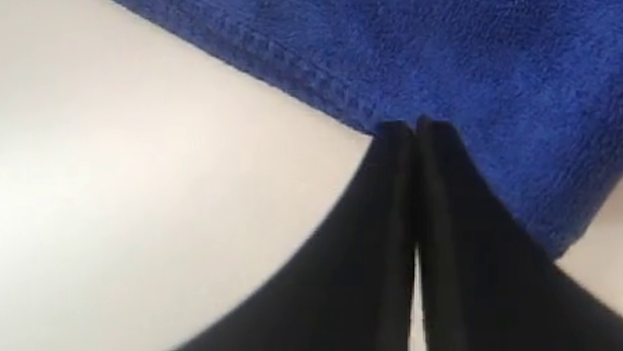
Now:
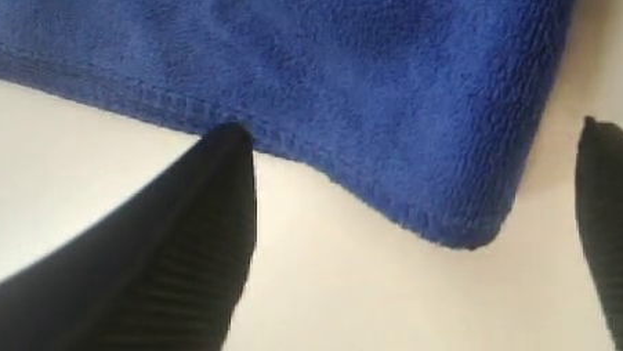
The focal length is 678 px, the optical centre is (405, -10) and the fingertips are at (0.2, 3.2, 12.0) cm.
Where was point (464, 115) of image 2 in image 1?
[573, 130]
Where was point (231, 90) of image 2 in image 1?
[319, 46]
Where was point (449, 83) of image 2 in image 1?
[559, 96]
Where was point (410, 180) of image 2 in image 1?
[501, 178]
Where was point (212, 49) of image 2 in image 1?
[310, 1]
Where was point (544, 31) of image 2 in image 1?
out of view
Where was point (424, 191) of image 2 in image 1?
[515, 191]
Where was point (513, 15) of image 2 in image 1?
out of view
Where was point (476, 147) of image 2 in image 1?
[581, 163]
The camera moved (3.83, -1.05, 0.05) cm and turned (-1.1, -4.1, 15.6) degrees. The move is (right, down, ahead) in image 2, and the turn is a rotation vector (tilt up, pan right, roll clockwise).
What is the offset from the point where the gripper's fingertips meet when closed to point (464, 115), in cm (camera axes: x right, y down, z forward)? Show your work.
Match in image 1: (573, 130)
Lens distortion: small
With the camera's turn undone = (573, 130) rotated by (1.1, 4.1, -15.6) degrees = (655, 62)
Parallax in x = 655 - 464 = 191 px
Pixels from centre = 655 - 405 = 250 px
Depth = (focal length * move right - pixels from centre * move ahead) / parallax = (678 * 3.83 - 250 * 0.05) / 191 = (2596.74 - 12.5) / 191 = 2584.24 / 191 = 13.5 cm
Right of the camera = (x - centre x) * depth / focal length = (464 - 405) * 13.5 / 678 = 1.2 cm
Down from the camera = (y - centre y) * depth / focal length = (115 - (-10)) * 13.5 / 678 = 2.5 cm
Offset = (right, down, depth) - fingertips = (1.2, 2.5, 13.5) - (0.2, 3.2, 12.0) = (1.0, -0.7, 1.5) cm
Between the fingers? no
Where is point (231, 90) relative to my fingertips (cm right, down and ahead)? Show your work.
Match in image 1: (319, 46)
Lens distortion: small
With the camera's turn undone = (319, 46) rotated by (1.1, 4.1, -15.6) degrees = (384, 47)
Parallax in x = 384 - 231 = 153 px
Pixels from centre = 384 - 405 = -21 px
Depth = (focal length * move right - pixels from centre * move ahead) / parallax = (678 * 3.83 - (-21) * 0.05) / 153 = (2596.74 - (-1.05)) / 153 = 2597.79 / 153 = 17.0 cm
Right of the camera = (x - centre x) * depth / focal length = (231 - 405) * 17.0 / 678 = -4.4 cm
Down from the camera = (y - centre y) * depth / focal length = (90 - (-10)) * 17.0 / 678 = 2.5 cm
Offset = (right, down, depth) - fingertips = (-4.4, 2.5, 17.0) - (0.2, 3.2, 12.0) = (-4.6, -0.7, 5.0) cm
Between the fingers? no
